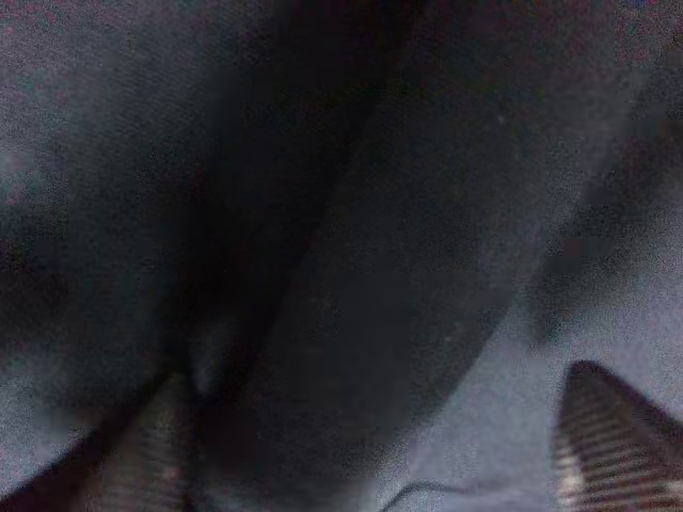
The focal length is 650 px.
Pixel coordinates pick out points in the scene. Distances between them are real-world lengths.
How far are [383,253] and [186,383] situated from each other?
42 millimetres

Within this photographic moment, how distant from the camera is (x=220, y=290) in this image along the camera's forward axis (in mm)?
110

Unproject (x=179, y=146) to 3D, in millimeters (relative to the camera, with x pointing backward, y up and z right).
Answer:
(-98, 16, -24)

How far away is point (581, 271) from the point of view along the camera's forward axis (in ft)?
0.41

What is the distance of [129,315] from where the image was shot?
4.24 inches

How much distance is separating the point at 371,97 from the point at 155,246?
0.04 m

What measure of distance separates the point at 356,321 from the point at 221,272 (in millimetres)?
25

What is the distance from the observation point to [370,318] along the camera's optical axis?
10.1 centimetres

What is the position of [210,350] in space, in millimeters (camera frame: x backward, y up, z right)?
(-114, -17, -23)

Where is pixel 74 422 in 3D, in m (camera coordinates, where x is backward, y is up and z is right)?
(-0.113, -0.029, -0.046)

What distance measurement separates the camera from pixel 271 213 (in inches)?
4.16

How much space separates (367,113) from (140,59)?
34mm

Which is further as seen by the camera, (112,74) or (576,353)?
(576,353)

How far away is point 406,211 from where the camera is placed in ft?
0.32

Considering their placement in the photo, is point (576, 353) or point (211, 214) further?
point (576, 353)

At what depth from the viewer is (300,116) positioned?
100 mm

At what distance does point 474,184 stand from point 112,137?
0.05 m

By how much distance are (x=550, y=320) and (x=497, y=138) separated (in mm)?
51

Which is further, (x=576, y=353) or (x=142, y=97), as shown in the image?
(x=576, y=353)

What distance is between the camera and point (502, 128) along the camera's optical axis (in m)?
0.09

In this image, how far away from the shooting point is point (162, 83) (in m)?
0.09
